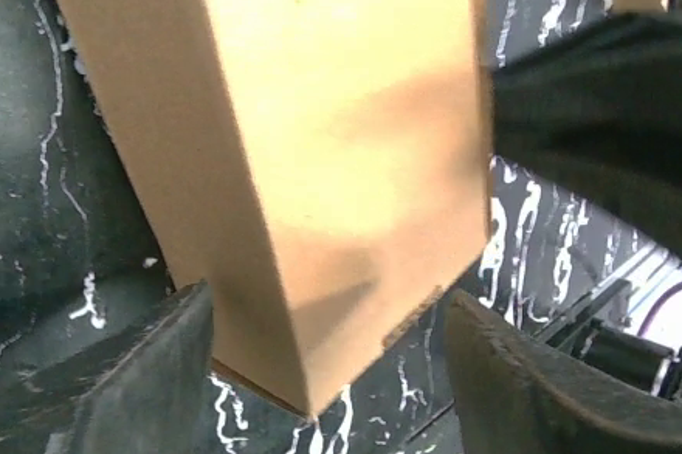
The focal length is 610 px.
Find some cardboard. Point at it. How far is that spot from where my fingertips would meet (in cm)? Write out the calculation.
Where the fingertips would meet: pixel (325, 304), depth ~ 14.9 cm
Cardboard: pixel (270, 6), depth ~ 11.4 cm
Ahead = object depth - fingertip depth = 11.4 - 14.9 = -3.5 cm
Right of the fingertips ~ -1.0 cm
Down from the fingertips ~ -6.0 cm
Straight-line distance = sqrt(ahead**2 + right**2 + down**2) = sqrt((-3.5)**2 + (-1.0)**2 + (-6.0)**2) = 7.0 cm
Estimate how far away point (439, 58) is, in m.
0.16
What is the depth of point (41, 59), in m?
0.14
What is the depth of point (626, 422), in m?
0.07
